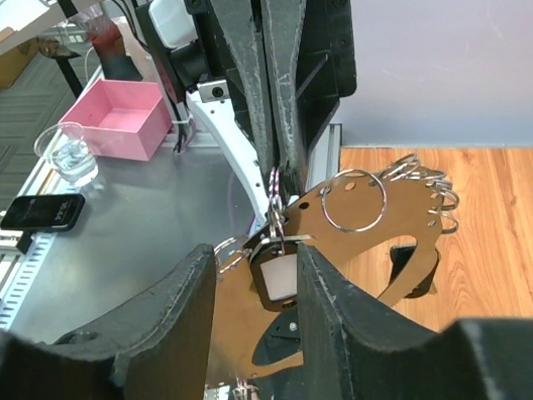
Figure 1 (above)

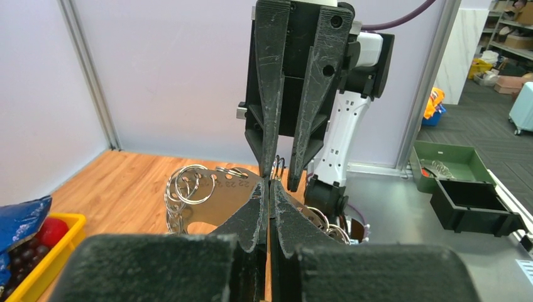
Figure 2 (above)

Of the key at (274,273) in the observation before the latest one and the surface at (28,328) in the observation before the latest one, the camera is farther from the surface at (28,328) in the observation before the latest one.
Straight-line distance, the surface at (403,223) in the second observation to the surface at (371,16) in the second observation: 52.7 cm.
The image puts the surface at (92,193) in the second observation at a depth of 76.5 cm.
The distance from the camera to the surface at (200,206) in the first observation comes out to 72.8 cm.
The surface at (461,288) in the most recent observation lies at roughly 3.1 cm from the camera.
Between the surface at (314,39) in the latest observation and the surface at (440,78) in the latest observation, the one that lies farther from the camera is the surface at (440,78) in the latest observation.
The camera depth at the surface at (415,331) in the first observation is 7.5 cm.
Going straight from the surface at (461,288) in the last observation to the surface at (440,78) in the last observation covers 426.2 cm.
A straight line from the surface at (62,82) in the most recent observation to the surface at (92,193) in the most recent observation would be 33.6 cm long.
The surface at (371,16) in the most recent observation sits 67.7 cm from the camera.
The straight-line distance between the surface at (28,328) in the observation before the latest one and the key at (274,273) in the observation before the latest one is 60.4 cm.
